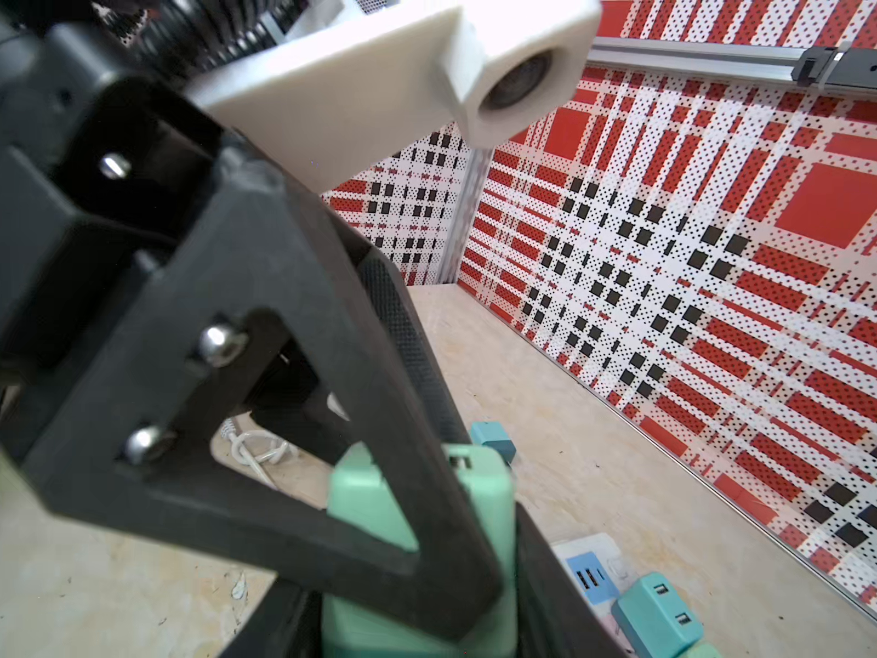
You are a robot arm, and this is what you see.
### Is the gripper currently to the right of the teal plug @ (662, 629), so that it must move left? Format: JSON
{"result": false}

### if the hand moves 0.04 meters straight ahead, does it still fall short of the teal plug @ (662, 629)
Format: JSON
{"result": true}

